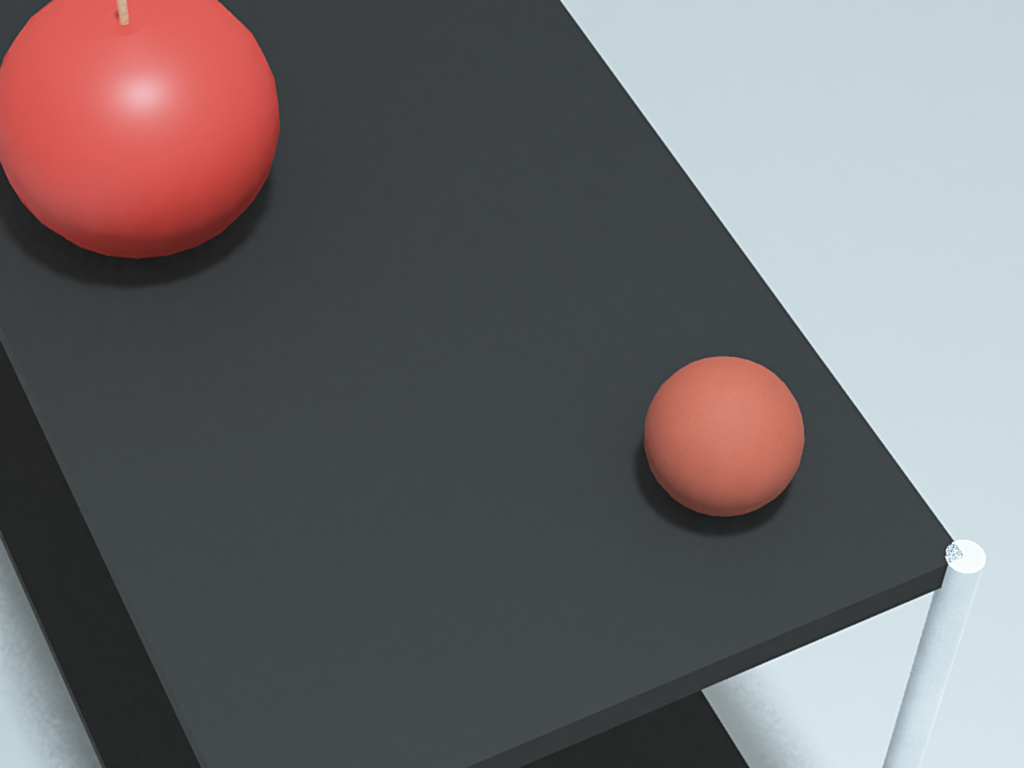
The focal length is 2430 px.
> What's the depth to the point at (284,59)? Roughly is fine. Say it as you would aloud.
seventy-one centimetres
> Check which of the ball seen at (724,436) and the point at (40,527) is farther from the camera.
the point at (40,527)
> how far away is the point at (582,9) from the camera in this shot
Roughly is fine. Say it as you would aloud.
one hundred five centimetres
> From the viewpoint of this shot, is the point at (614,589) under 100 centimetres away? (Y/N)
Y
